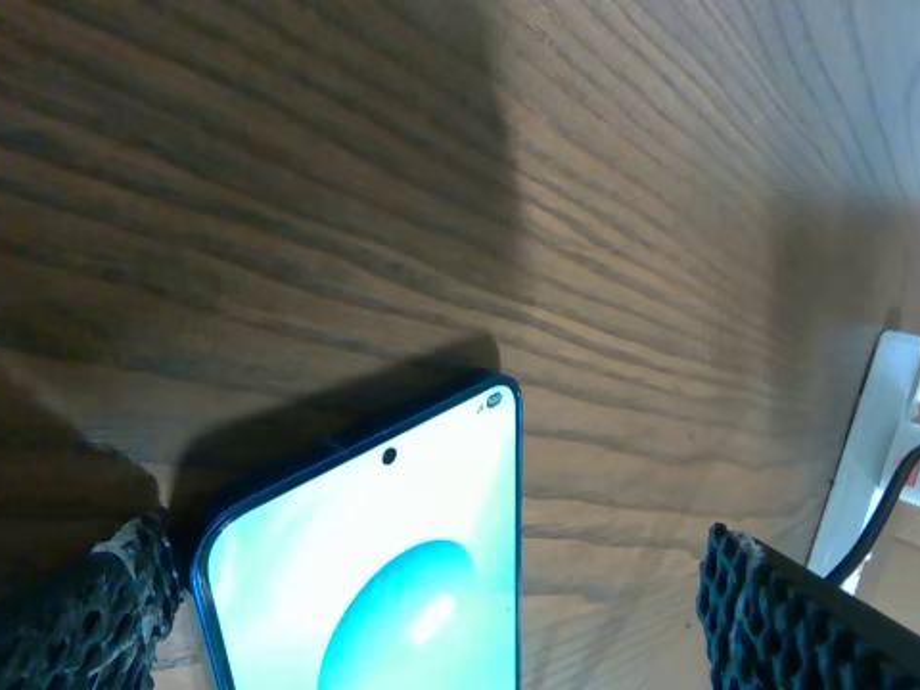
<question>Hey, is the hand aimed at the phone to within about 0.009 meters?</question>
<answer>no</answer>
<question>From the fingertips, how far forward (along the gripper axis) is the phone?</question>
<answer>~0.014 meters</answer>
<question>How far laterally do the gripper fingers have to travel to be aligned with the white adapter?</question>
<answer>right: 0.305 meters</answer>
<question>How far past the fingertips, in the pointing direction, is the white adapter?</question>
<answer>~0.287 meters</answer>
